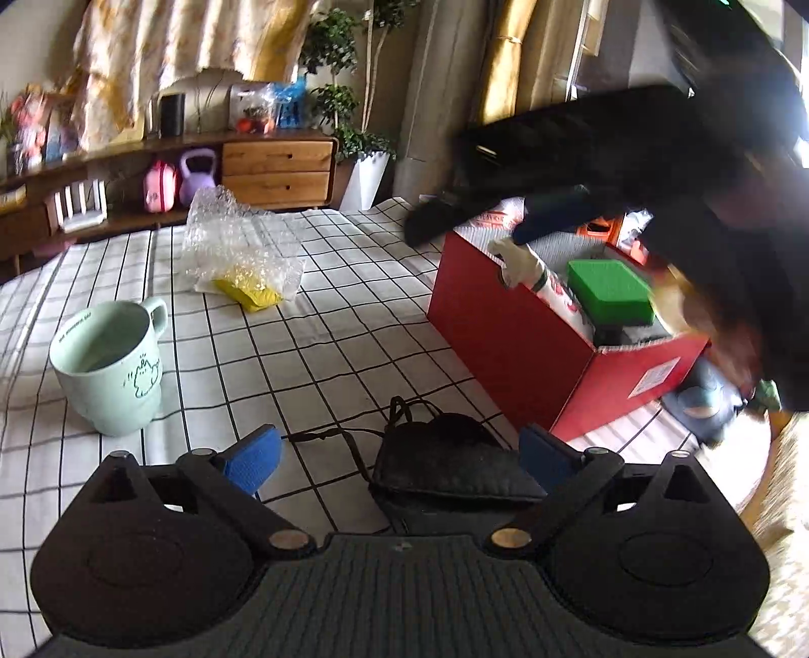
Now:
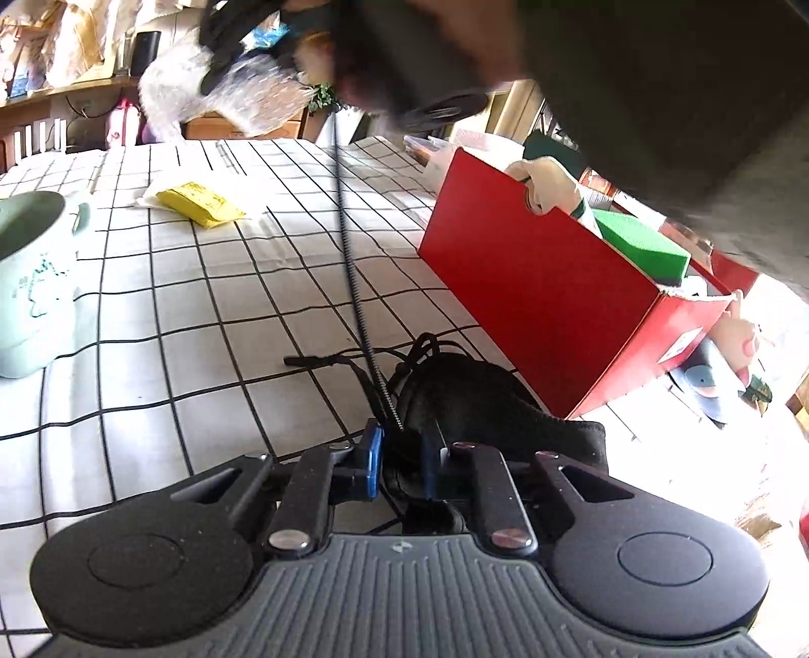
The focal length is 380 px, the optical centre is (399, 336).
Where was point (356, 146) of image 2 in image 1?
[377, 209]
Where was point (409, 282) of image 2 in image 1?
[417, 346]
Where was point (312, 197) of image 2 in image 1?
[338, 272]
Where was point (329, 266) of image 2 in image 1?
[353, 338]
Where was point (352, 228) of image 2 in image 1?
[372, 300]
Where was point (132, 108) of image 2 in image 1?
[167, 168]
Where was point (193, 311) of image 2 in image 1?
[251, 383]
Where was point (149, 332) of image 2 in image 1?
[219, 400]
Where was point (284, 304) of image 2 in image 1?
[318, 373]
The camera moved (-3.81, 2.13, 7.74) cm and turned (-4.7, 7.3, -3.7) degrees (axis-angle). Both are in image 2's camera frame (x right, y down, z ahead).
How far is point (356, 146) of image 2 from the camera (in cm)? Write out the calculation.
Same point in image 1: (377, 209)
Lens distortion: too large to triangulate
Depth ≈ 58.7 cm
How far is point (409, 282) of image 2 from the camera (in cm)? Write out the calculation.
Same point in image 1: (417, 346)
Lens distortion: small
With the camera's turn undone = (417, 346) rotated by (4.7, -7.3, 3.7) degrees = (369, 314)
Disparity in x = 369 - 409 = -40 px
Pixels from centre = 369 - 399 = -30 px
Depth = (focal length * move right - pixels from centre * move ahead) / disparity = (380 * (-3.81) - (-30) * 7.74) / (-40) = (-1447.8 - (-232.2)) / (-40) = -1215.6 / (-40) = 30.4 cm
